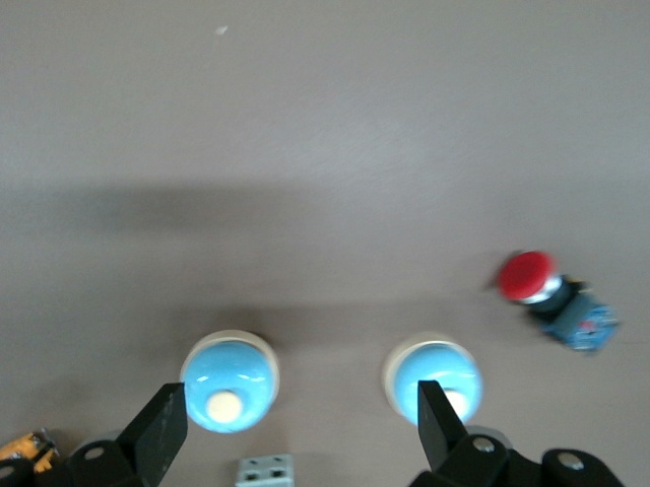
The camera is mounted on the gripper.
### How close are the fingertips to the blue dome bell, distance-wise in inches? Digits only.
3.3

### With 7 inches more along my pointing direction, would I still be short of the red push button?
no

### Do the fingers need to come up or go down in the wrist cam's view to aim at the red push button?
up

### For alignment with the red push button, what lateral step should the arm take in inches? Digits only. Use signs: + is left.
-5.6

